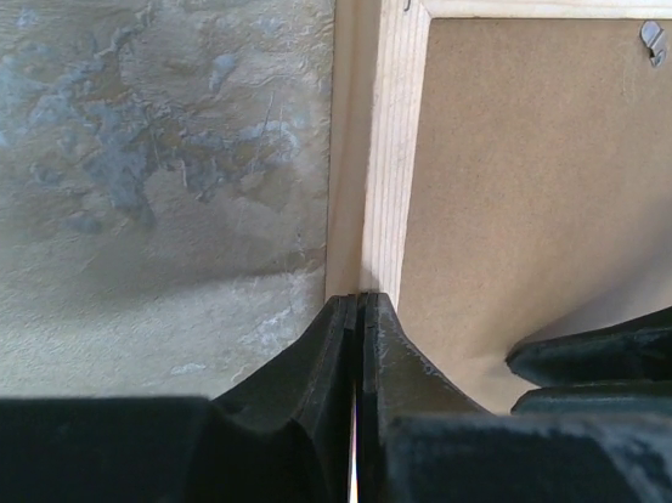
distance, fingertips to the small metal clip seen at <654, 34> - 14.7cm
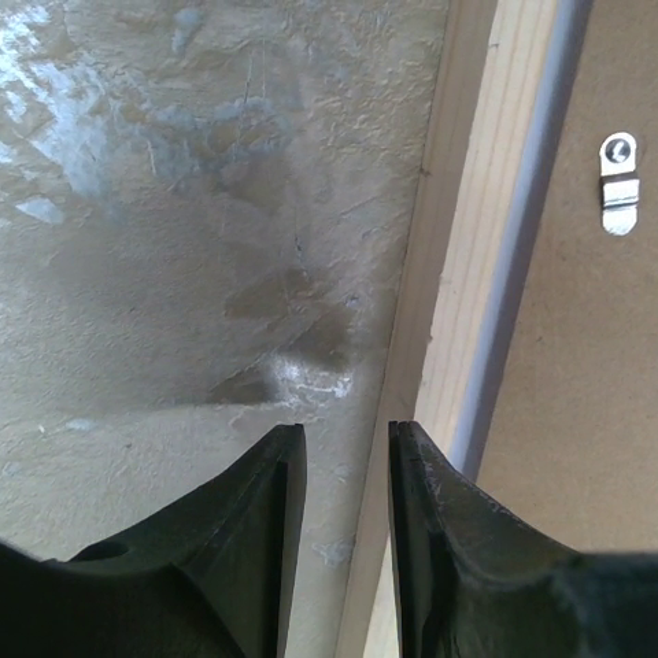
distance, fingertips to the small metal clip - 10.4cm
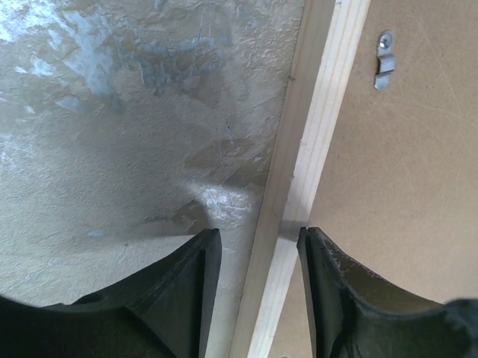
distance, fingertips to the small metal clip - 10.2cm
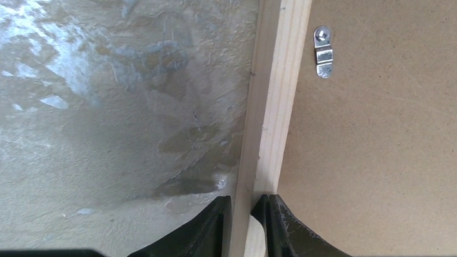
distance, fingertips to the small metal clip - 9.3cm
